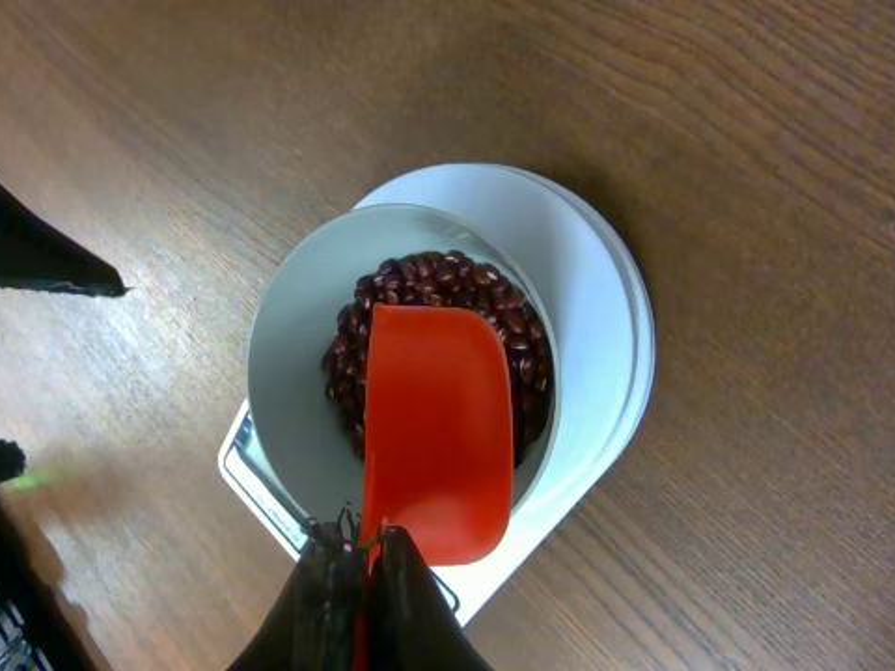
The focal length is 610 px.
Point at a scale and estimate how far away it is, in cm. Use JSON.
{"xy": [536, 220], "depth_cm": 22.4}
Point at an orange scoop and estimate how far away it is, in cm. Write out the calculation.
Position in the image: (437, 407)
Endpoints: (435, 563), (443, 308)
Span in pixels = sqrt((443 - 435)**2 + (563 - 308)**2) = 255 px
Physical span ~ 5.1 cm
Distance from the camera = focal length * physical span / span in pixels = 610 * 5.1 / 255 = 12.2 cm
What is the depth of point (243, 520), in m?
0.35
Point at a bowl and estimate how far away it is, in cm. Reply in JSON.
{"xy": [373, 233], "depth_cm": 22.6}
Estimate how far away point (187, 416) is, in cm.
37.4
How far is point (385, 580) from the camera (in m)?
0.07
